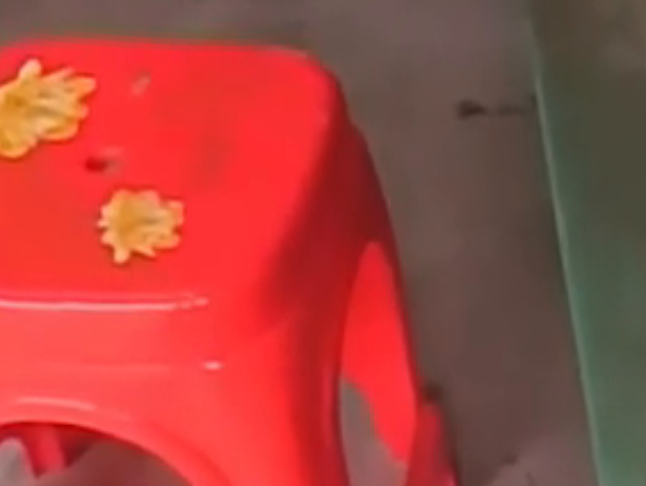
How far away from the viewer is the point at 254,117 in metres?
0.97

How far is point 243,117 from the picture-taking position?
97.2cm

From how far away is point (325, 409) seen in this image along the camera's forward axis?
3.381 feet

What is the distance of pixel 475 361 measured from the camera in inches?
72.10

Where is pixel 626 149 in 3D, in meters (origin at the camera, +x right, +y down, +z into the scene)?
(0.153, -0.048, 0.765)

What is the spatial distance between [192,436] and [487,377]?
90.4 centimetres

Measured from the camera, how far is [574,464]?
1.30 metres

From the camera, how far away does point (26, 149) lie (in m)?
1.06

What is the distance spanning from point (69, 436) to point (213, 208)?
1.653 feet

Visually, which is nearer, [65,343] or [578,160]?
[578,160]

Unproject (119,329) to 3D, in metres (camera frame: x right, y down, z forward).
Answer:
(-0.120, 0.052, 0.922)

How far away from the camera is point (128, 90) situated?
1053mm

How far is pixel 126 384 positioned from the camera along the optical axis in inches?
37.08

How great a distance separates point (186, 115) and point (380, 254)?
0.828 feet

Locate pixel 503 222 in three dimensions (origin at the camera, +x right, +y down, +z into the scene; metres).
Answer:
(0.200, -0.023, 1.689)

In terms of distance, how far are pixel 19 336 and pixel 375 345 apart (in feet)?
1.30

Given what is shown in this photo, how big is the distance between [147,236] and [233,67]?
14.2 cm

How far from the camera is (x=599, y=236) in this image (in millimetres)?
732

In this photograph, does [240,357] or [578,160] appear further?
[240,357]

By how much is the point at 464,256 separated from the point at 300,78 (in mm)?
757
